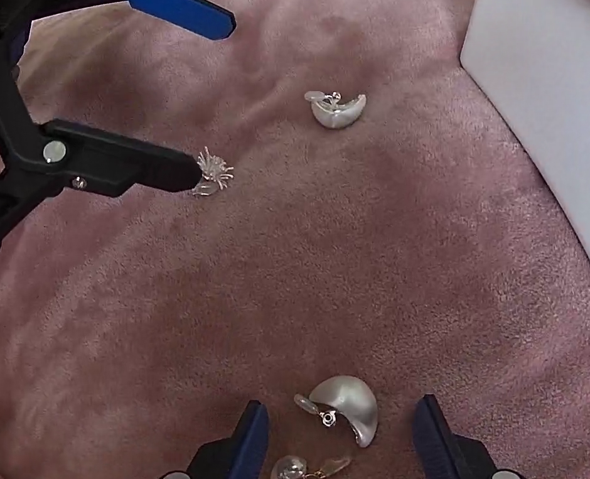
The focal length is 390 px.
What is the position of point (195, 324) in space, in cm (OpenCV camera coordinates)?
(-3.7, 3.0, 13.6)

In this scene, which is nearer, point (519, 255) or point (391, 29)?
point (519, 255)

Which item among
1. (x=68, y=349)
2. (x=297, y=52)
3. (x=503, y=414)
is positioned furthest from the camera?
(x=297, y=52)

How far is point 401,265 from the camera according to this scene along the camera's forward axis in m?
0.140

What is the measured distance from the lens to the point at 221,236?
6.04 inches

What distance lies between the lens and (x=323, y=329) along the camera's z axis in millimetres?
130

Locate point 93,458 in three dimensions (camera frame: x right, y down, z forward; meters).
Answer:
(-0.079, 0.076, 0.113)

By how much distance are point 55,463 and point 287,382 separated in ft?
0.337

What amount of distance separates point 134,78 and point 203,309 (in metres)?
0.142

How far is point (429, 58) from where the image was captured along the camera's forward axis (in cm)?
19.6

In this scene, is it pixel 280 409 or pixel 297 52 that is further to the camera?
pixel 297 52

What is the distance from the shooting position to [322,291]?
13.7cm

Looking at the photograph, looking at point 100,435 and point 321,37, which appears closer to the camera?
point 100,435

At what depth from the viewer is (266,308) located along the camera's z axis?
0.136 m

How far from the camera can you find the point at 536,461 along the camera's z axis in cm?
9.4

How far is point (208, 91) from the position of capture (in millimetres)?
193

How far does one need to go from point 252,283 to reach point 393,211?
6.3 centimetres

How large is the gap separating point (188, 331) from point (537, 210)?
0.512 ft

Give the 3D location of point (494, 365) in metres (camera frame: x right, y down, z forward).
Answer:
(0.069, 0.042, 0.116)

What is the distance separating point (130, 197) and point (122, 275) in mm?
40

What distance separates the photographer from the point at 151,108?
0.622 feet

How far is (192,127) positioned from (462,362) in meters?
0.163

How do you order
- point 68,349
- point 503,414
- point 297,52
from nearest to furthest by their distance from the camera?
1. point 503,414
2. point 68,349
3. point 297,52
